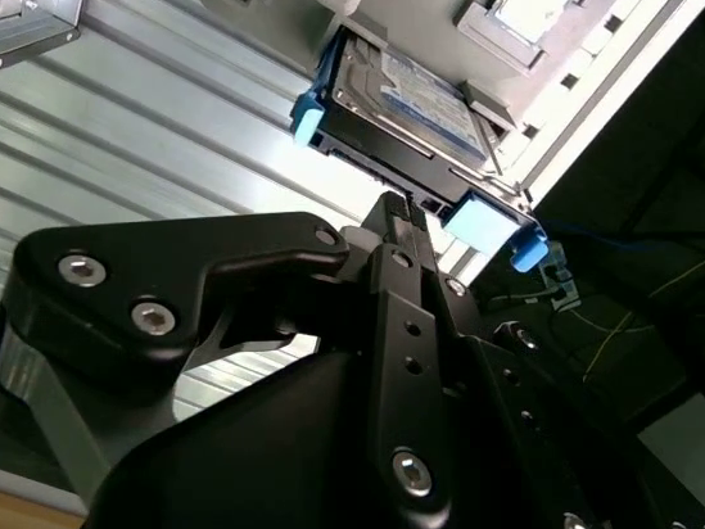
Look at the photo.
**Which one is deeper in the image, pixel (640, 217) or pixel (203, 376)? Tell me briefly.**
Pixel (640, 217).

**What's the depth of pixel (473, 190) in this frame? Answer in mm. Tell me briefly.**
About 209 millimeters.

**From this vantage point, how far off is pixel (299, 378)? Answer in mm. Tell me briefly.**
82 millimeters, roughly.

